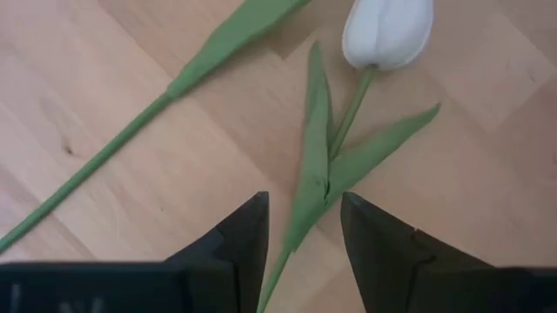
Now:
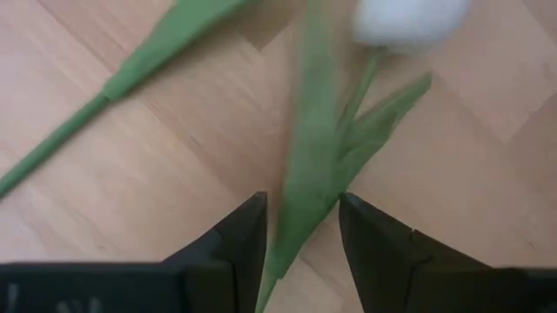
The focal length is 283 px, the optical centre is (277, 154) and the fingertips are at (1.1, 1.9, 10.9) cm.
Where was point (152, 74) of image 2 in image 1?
[203, 79]
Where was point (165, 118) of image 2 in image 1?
[213, 114]
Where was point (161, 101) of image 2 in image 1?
[210, 100]
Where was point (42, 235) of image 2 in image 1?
[120, 197]
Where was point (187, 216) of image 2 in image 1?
[230, 194]
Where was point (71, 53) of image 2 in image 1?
[144, 64]
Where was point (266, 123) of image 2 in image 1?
[290, 119]
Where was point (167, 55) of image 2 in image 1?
[214, 64]
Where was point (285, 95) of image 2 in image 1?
[304, 96]
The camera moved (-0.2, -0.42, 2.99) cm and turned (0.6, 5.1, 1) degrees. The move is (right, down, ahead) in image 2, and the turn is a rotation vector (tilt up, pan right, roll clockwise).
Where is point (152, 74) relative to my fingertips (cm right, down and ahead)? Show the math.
In image 1: (203, 79)
Lens distortion: small, but there's too little parallax to triangulate reliably
Estimated depth ≈ 10.5 cm
Right of the camera = (x − centre x) × depth ÷ focal length = (152 − 277) × 10.5 ÷ 283 = -4.6 cm
Down from the camera = (y − centre y) × depth ÷ focal length = (74 − 154) × 10.5 ÷ 283 = -3.0 cm
Offset = (right, down, depth) − fingertips = (-4.6, -3.0, 10.5) − (1.1, 1.9, 10.9) = (-5.7, -4.9, -0.4) cm
Between the fingers? no
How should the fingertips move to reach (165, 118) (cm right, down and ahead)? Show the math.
In image 1: (213, 114)
Lens distortion: small
Without the rotation = (213, 114) rotated by (-0.6, -5.1, -1) degrees = (185, 117)
Disparity in x = 185 − 165 = 20 px
Pixels from centre = 185 − 277 = -92 px
Depth = (focal length × move right − pixels from centre × move ahead) ÷ disparity = (283 × (-0.2) − (-92) × 2.99) ÷ 20 = (-56.6 − (-275.08)) ÷ 20 = 218.48 ÷ 20 = 10.9 cm
Right of the camera = (x − centre x) × depth ÷ focal length = (165 − 277) × 10.9 ÷ 283 = -4.3 cm
Down from the camera = (y − centre y) × depth ÷ focal length = (118 − 154) × 10.9 ÷ 283 = -1.4 cm
Offset = (right, down, depth) − fingertips = (-4.3, -1.4, 10.9) − (1.1, 1.9, 10.9) = (-5.4, -3.3, 0.0) cm
Between the fingers? no
